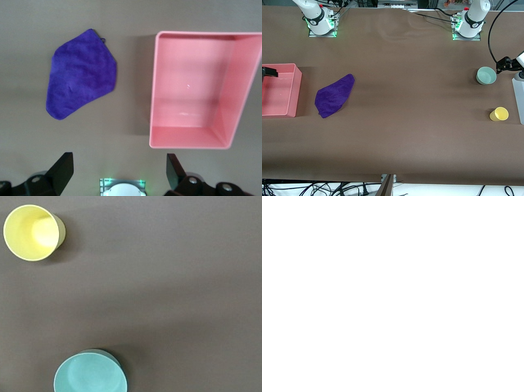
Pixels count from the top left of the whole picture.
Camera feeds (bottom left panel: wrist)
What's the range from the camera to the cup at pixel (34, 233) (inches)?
I'd estimate 20.2 in.
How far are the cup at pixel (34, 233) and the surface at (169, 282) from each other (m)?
Close to 0.234 m.
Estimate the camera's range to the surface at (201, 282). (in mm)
The camera is 524 mm from the surface at (201, 282).
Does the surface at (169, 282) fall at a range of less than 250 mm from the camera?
No.
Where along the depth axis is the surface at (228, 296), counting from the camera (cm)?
Roughly 52.8 cm.
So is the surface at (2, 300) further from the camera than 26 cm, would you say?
Yes.
